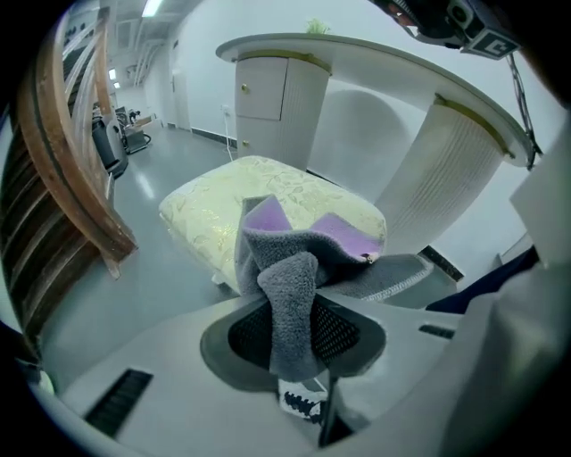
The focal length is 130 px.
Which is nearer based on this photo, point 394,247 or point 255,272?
point 255,272

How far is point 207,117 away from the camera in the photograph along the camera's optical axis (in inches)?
51.63

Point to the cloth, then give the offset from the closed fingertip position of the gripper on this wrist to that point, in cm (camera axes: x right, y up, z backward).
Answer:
(291, 304), offset (-0.6, 0.4, 3.3)

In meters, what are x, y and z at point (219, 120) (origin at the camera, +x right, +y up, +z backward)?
(-0.815, 1.248, -1.231)

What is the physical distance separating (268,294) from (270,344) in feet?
0.141

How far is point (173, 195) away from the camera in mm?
168

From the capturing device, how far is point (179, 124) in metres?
1.871

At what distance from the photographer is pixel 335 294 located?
8.2cm

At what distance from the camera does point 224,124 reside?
1229mm

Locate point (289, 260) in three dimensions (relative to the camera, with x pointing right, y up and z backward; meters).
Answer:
(0.001, -0.022, -0.087)

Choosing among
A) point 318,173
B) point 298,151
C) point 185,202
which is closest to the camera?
point 185,202

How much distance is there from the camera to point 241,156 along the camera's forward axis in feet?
1.869

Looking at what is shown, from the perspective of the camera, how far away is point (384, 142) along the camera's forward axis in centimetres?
58.4

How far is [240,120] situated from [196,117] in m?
1.939

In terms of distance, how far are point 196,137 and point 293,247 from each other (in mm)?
2473

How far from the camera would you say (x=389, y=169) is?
64.7 cm

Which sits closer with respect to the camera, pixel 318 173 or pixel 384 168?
pixel 384 168

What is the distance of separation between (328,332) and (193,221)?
0.175 m
